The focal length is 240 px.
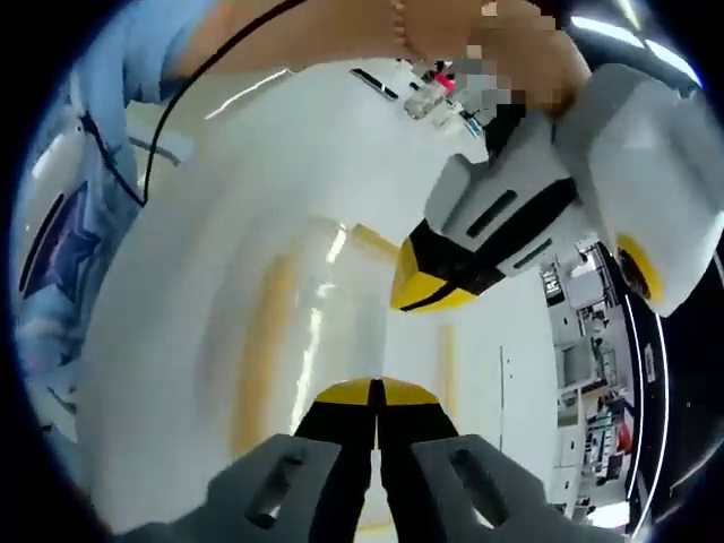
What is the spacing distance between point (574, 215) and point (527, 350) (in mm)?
598

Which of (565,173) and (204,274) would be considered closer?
(565,173)

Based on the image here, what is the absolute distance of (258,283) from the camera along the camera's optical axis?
18.5cm

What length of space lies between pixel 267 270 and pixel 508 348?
0.485 meters

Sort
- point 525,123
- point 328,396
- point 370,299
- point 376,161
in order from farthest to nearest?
point 376,161, point 370,299, point 328,396, point 525,123

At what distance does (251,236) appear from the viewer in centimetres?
19.4

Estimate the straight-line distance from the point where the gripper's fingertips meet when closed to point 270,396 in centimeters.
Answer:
10.4

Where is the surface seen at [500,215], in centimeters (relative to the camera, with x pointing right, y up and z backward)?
(5.1, 2.4, -8.5)

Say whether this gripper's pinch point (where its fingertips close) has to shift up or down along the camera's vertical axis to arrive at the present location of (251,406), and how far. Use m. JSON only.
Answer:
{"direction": "down", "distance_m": 0.043}

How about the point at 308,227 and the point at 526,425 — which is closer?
the point at 308,227

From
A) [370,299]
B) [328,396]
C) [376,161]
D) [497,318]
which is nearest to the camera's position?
[328,396]

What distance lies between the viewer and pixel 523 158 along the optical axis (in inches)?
2.50

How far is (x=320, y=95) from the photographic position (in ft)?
1.178

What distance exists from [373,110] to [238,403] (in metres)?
0.599

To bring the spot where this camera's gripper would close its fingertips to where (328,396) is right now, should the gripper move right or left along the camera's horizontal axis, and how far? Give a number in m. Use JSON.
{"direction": "left", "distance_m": 0.031}

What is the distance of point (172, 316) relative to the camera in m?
0.127

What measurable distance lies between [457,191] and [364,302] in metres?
0.183

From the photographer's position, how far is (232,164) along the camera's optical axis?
201 mm

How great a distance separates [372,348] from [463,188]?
0.191 m

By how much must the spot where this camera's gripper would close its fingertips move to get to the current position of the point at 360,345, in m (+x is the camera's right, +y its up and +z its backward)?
(-0.026, -0.013, -0.099)

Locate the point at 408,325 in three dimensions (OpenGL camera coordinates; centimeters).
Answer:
(4.0, -5.9, -27.9)

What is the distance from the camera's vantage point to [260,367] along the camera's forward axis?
0.160 meters

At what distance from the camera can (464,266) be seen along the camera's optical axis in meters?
0.114

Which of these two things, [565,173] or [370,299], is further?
[370,299]

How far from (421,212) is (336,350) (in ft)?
0.935

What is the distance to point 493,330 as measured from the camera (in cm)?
42.2

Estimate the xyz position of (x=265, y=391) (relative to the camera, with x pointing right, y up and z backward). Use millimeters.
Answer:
(-85, -90, -154)
